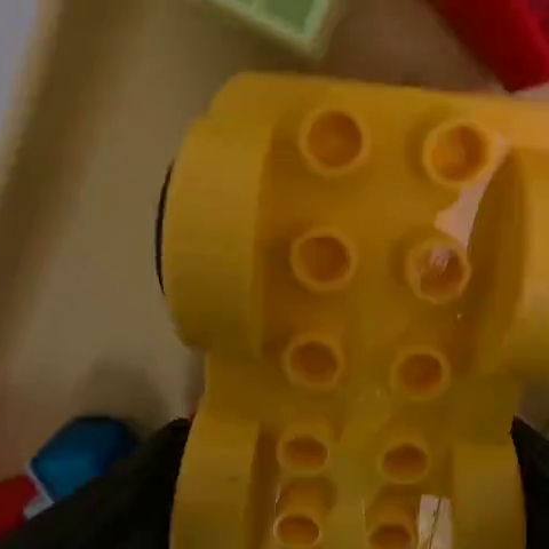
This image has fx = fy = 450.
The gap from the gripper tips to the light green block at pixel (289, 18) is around eight centimetres.
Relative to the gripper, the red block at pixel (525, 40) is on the right.
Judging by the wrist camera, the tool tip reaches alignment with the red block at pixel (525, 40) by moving up.
